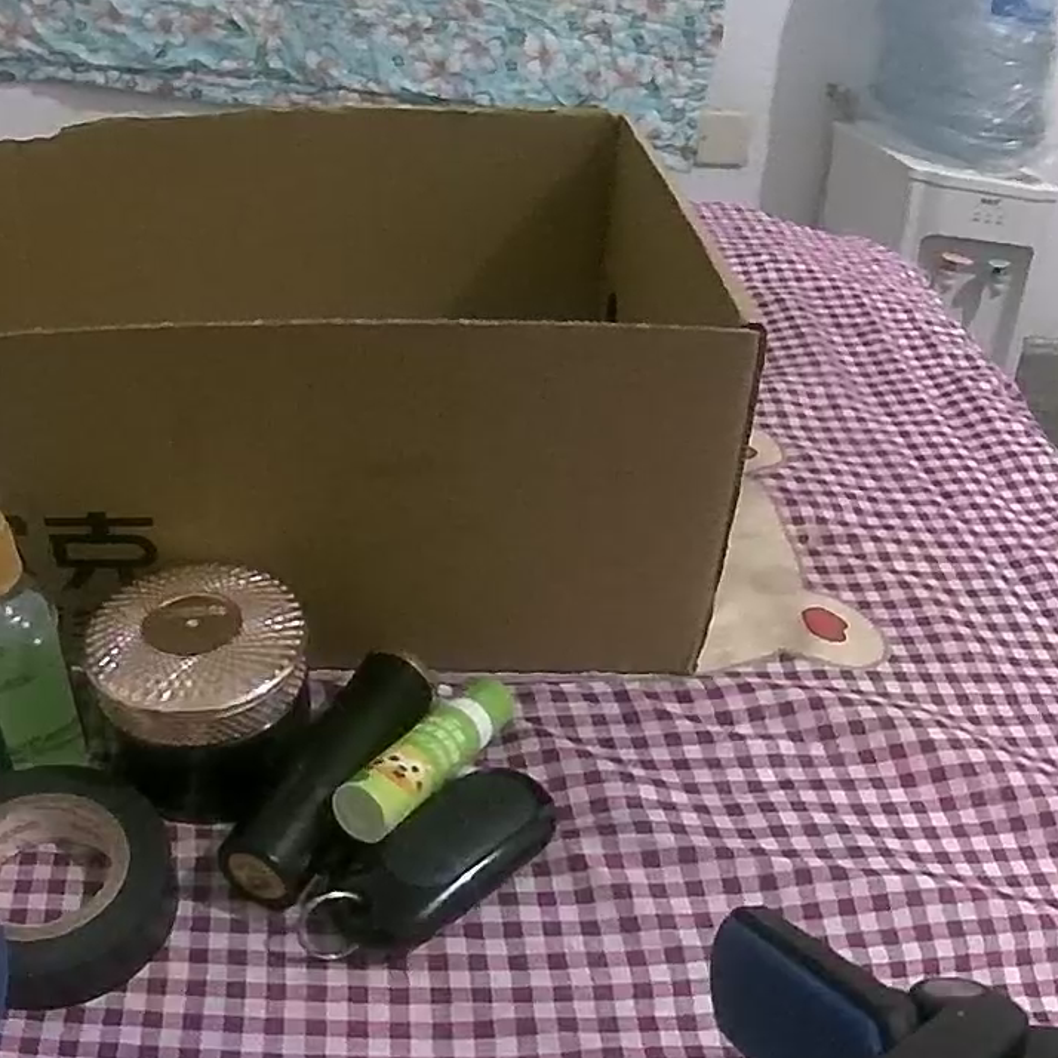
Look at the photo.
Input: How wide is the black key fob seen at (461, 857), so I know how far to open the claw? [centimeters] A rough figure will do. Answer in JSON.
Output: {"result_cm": 3}
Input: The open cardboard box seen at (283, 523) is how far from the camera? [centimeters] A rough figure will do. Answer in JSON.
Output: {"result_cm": 31}
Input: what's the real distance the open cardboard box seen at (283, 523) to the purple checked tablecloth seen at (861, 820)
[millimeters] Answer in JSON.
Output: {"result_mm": 191}
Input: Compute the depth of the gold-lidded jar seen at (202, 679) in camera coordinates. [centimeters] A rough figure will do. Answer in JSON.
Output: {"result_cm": 28}
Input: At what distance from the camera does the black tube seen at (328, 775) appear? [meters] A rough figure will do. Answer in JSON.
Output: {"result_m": 0.29}
